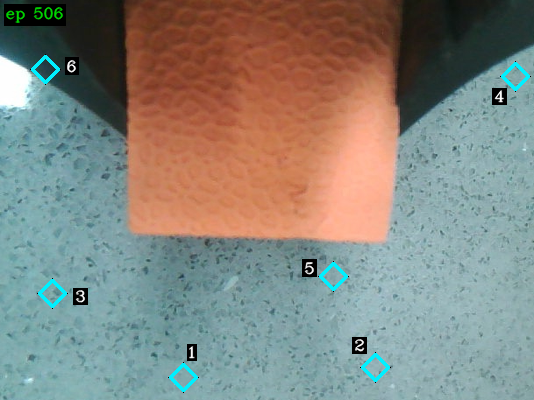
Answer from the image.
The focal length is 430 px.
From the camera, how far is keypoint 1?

Maybe 0.166 meters.

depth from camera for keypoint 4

That's 0.181 meters.

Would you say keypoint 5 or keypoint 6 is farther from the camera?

I'd go with keypoint 5.

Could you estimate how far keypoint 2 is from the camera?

0.190 meters or so.

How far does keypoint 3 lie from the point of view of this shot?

Keypoint 3 sits about 0.147 meters away.

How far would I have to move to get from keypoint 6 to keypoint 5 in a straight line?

Somewhere around 0.131 meters.

